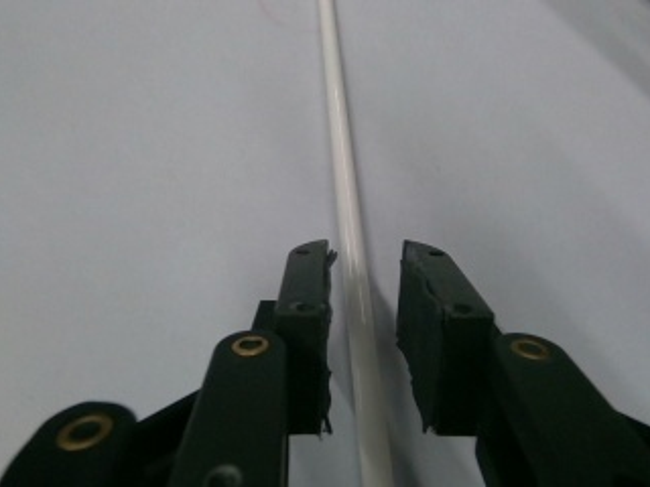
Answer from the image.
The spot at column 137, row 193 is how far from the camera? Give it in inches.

5 inches

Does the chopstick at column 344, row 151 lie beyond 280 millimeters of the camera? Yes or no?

no

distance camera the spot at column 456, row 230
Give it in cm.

12 centimeters

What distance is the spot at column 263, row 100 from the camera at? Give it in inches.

6 inches

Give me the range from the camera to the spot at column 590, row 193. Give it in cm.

13 centimeters

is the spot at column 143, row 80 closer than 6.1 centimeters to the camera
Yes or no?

no

